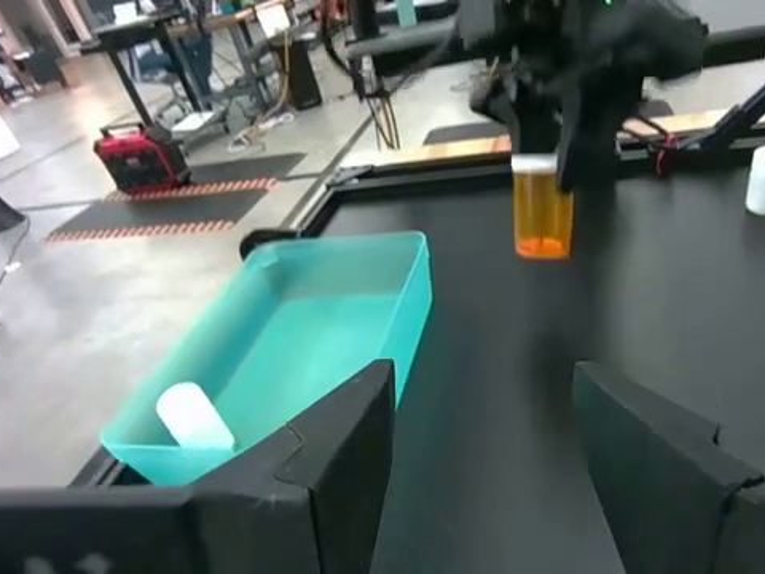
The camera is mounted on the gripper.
How far is the teal bin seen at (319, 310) from where the picture was taken?
[a] 52.9 cm [b] 6.2 cm [c] 12.7 cm [d] 25.9 cm

a

Does the end effector need a leftward or rightward shift to align with the teal bin?
[a] left [b] right

a

